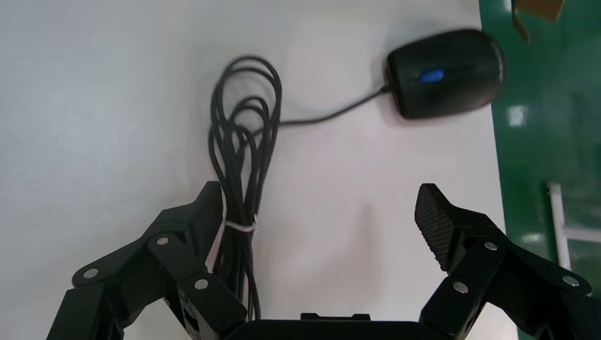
> Would you say the mouse seen at (445,73) or pixel (541,133) is farther from the camera? Use a full sentence.
Seen from the camera, of the mouse seen at (445,73) and pixel (541,133) the further one is pixel (541,133).
> Checking: how far is pixel (230,299) from my camera right now? Answer in cm. Tell me briefly.
The depth of pixel (230,299) is 8 cm.
> What depth would a depth sensor at the camera report for pixel (237,222)? Answer in cm. Tell me briefly.
In camera coordinates, pixel (237,222) has a depth of 17 cm.
> For this image, determine the depth of pixel (71,131). Answer in cm. Tell me briefly.
The camera depth at pixel (71,131) is 15 cm.
> What's the 3D distance pixel (305,160) to the mouse seen at (445,73)? Answer in cm. Use a full sentence.
The distance from pixel (305,160) to the mouse seen at (445,73) is 11 cm.
> Estimate the true distance between pixel (565,132) and pixel (71,131). Answer in cm. Use a full sentence.
Pixel (71,131) lies at a distance from pixel (565,132) of about 161 cm.
